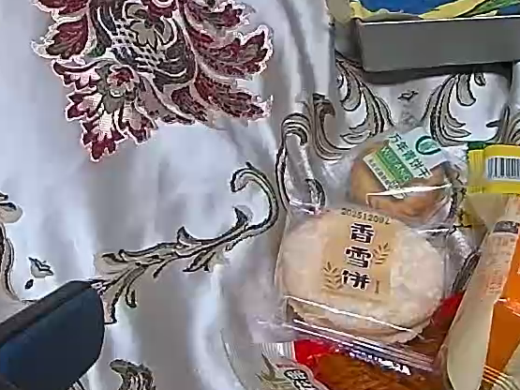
Based on the image, is the round pastry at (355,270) less than 0.039 meters across? -> no
In camera-relative terms, what left/right, up/down and forward/back movement carries the floral cloth at (58,59) to the position of the grey tray at (386,42)? Give it in m. -> right 0.19 meters, up 0.02 meters, forward 0.07 meters
When the round pastry is moved to the floral cloth at (58,59), is the motion up or down in the image? -> up
To reach the floral cloth at (58,59), does the round pastry need to go left or right, judging by the image? -> left
is the grey tray at (386,42) farther from the camera than the round pastry or closer? one word please -> farther
